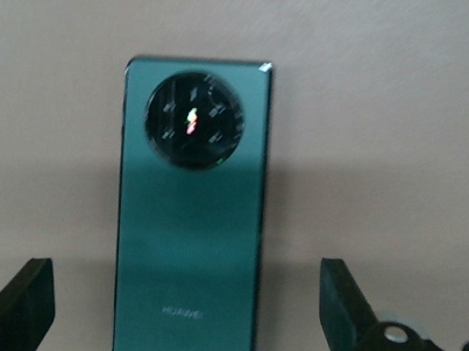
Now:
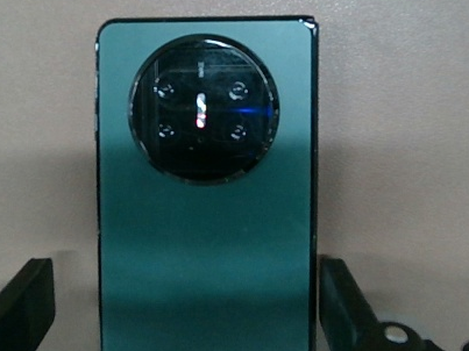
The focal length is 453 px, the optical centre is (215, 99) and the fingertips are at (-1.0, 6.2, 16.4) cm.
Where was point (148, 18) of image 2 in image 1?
[162, 56]
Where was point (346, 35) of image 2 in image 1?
[294, 76]
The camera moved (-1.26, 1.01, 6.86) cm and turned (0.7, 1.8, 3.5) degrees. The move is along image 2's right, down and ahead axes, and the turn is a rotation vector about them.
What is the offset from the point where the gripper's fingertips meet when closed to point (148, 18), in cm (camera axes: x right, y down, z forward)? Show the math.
Same point in image 1: (162, 56)
Lens distortion: small
Without the rotation = (162, 56) rotated by (-0.7, -1.8, -3.5) degrees = (145, 65)
Disparity in y = 65 - 18 = 47 px
Pixels from centre = 65 - 99 = -34 px
Depth = (focal length * move down - pixels from centre * move ahead) / disparity = (453 * 1.01 - (-34) * 6.86) / 47 = (457.53 - (-233.24)) / 47 = 690.77 / 47 = 14.7 cm
Right of the camera = (x - centre x) * depth / focal length = (148 - 215) * 14.7 / 453 = -2.2 cm
Down from the camera = (y - centre y) * depth / focal length = (18 - 99) * 14.7 / 453 = -2.6 cm
Offset = (right, down, depth) - fingertips = (-2.2, -2.6, 14.7) - (-1.0, 6.2, 16.4) = (-1.2, -8.8, -1.7) cm
Would the fingertips close on that exact spot? no
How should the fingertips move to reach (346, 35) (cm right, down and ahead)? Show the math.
Same point in image 1: (294, 76)
Lens distortion: small
Without the rotation = (294, 76) rotated by (-0.7, -1.8, -3.5) degrees = (278, 77)
Disparity in x = 278 - 346 = -68 px
Pixels from centre = 278 - 215 = 63 px
Depth = (focal length * move right - pixels from centre * move ahead) / disparity = (453 * (-1.26) - 63 * 6.86) / (-68) = (-570.78 - 432.18) / (-68) = -1002.96 / (-68) = 14.7 cm
Right of the camera = (x - centre x) * depth / focal length = (346 - 215) * 14.7 / 453 = 4.3 cm
Down from the camera = (y - centre y) * depth / focal length = (35 - 99) * 14.7 / 453 = -2.1 cm
Offset = (right, down, depth) - fingertips = (4.3, -2.1, 14.7) - (-1.0, 6.2, 16.4) = (5.3, -8.3, -1.7) cm
Would the fingertips close on that exact spot? no
